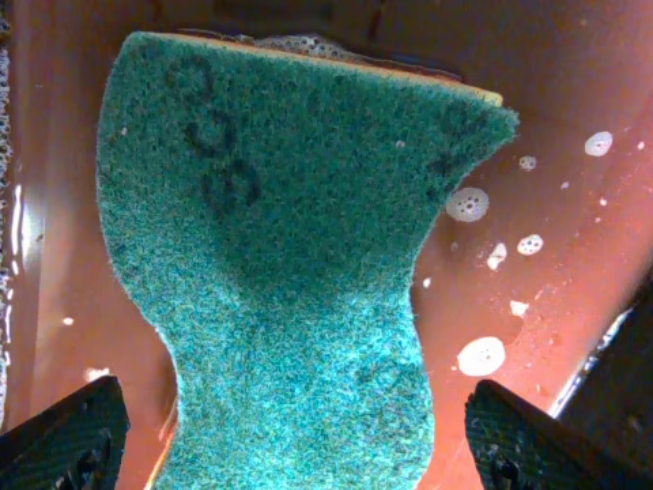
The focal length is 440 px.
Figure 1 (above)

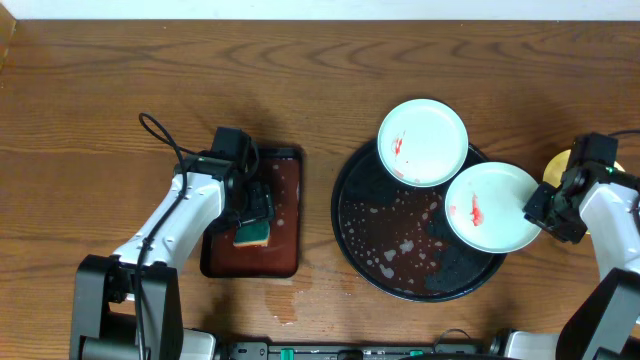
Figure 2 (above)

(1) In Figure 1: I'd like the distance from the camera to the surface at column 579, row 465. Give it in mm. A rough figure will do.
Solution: 63
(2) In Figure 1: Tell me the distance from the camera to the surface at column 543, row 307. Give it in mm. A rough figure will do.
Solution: 131
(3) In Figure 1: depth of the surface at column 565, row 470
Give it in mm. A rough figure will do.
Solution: 66
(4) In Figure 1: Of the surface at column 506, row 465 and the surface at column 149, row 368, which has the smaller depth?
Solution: surface at column 506, row 465
